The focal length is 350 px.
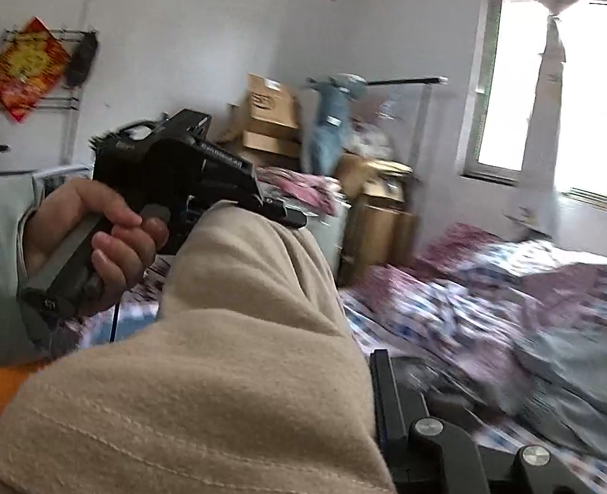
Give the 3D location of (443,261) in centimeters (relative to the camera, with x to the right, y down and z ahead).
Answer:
(49.4, 4.7, 116.6)

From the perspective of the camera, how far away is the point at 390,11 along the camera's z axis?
6.054ft

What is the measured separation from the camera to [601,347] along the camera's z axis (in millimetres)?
566

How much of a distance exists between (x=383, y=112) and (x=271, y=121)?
60.8cm

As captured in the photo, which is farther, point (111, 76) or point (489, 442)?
point (111, 76)

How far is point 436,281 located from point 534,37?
136.2 cm

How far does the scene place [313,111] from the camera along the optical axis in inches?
66.11

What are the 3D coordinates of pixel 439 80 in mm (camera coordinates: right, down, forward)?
(603, -789, 1404)

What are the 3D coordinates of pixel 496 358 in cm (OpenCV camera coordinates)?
(42.7, 24.9, 66.3)

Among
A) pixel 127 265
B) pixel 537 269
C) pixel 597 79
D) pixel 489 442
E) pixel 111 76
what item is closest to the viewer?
pixel 127 265

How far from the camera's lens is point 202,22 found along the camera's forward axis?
5.589 ft

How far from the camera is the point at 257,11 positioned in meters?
1.849

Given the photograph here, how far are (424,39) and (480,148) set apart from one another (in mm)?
749

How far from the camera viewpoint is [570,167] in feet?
3.758

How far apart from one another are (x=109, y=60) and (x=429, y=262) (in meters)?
1.917

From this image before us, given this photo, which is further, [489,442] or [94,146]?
[94,146]

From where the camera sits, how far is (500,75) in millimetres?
1374

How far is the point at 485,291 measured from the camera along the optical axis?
927 mm

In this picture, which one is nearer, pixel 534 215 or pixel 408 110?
pixel 534 215

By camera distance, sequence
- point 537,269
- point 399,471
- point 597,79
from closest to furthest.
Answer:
point 399,471 < point 537,269 < point 597,79

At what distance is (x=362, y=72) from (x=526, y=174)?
1.328m

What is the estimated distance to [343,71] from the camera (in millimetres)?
2155

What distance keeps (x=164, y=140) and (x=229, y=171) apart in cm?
5.4
